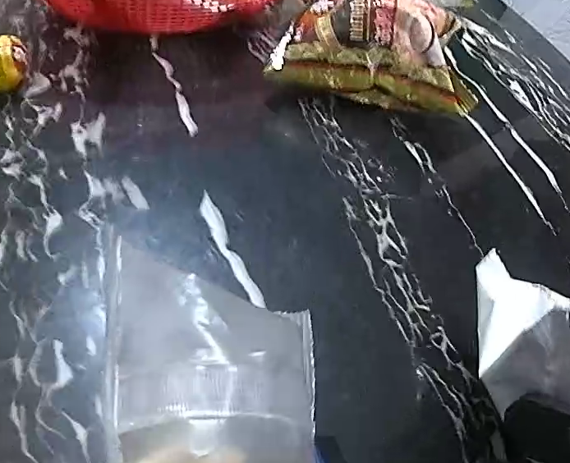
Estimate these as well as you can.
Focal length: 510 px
Work out how far the spot at (50, 259) is from the camera's viewpoint. Answer in cm. A rough figure will do. Write numbers in words.
fifteen centimetres

What depth does the camera see the spot at (13, 194) at in cm? A rough figure will do. Write numbers in words.
sixteen centimetres

distance the spot at (50, 259) and the spot at (13, 194)
Answer in cm. A rough figure will do. Write numbers in words.
three centimetres

How far apart, point to point, are the spot at (129, 116) and the spot at (486, 457) in cm? A rough figure will do. Write numbers in words.
eighteen centimetres

What's the distance to the spot at (374, 55) from the camera position in cm? A rough figure will do. Write numbers in words.
twenty-one centimetres

Tell me the distance from the viewpoint to the spot at (468, 451). Answer in cm. A rough figure will do. Write numbers in words.
fourteen centimetres

Please tell me the depth of the spot at (129, 116) as seen from the camera. Answer in cm. A rough figure will do. Write numbers in words.
twenty centimetres

Give me the depth of the spot at (471, 344). Answer in cm. A rough figure will do. Write numbers in words.
sixteen centimetres

